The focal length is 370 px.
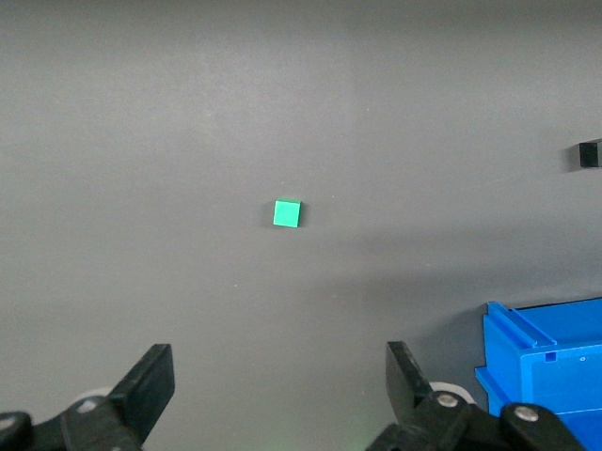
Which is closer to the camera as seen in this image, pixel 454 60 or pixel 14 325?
pixel 454 60

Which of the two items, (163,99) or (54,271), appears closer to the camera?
(163,99)

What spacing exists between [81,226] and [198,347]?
0.274 metres

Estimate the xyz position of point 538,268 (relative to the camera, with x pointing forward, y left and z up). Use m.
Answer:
(0.571, -0.371, -0.061)

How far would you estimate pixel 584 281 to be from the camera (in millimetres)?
573

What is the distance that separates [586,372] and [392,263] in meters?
0.373

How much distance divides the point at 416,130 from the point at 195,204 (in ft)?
1.155

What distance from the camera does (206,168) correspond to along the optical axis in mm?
555

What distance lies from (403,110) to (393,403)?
0.471 meters

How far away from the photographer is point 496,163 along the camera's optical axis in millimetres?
540

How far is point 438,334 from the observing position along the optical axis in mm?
600

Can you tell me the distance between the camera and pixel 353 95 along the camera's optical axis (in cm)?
52.6

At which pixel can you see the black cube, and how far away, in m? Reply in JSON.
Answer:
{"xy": [588, 153], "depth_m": 0.527}

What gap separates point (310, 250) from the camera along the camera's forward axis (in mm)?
577

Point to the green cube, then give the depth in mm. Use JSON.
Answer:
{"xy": [286, 214], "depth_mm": 537}

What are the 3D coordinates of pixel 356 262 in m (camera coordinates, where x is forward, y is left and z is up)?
(0.579, -0.084, -0.052)

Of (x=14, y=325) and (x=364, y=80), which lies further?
(x=14, y=325)

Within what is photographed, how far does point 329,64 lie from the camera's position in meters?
0.518

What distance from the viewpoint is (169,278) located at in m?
0.594
